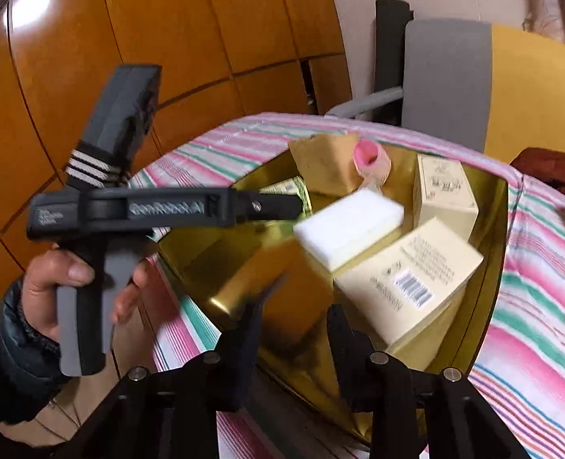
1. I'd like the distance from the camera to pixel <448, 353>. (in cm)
About 12.8 centimetres from the camera.
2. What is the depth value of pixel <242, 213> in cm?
13.3 centimetres.
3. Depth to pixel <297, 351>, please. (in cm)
Roughly 16.7 centimetres.
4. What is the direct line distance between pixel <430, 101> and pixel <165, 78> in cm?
~99.7 centimetres
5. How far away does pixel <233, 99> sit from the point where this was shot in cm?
Depth: 92.7 centimetres.
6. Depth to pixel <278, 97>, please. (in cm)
I'd estimate 106.0 centimetres.
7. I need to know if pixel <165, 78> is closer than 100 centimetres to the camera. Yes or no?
yes
